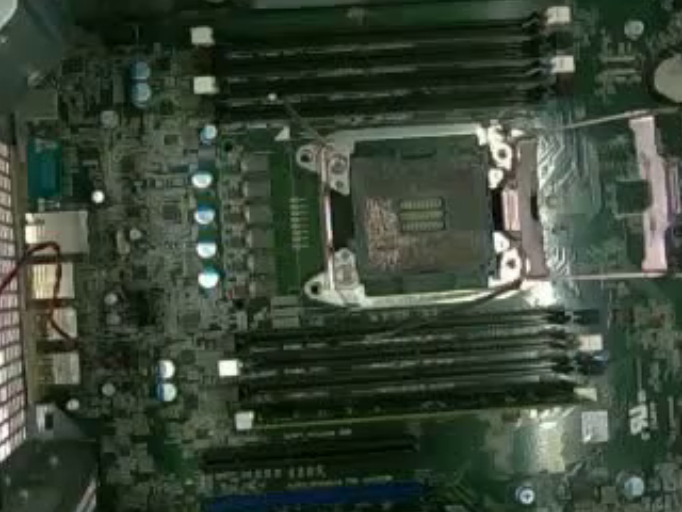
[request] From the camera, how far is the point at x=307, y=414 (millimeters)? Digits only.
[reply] 357
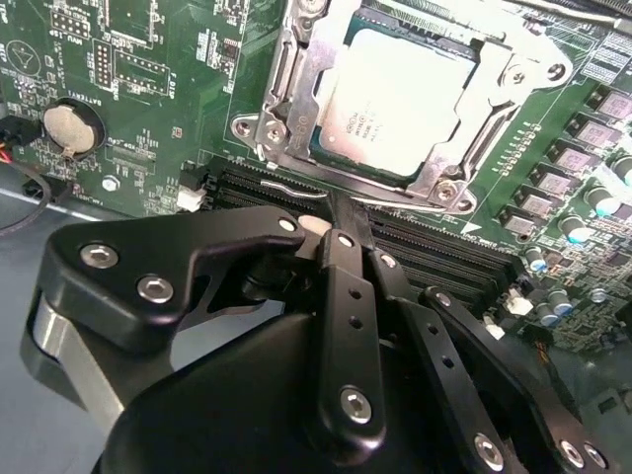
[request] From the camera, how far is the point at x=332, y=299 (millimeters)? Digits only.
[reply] 86
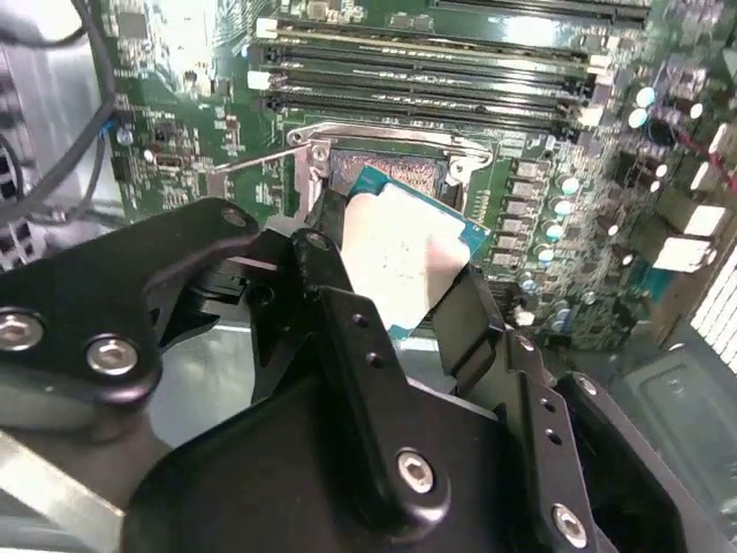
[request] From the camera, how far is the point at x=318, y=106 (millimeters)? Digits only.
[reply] 218
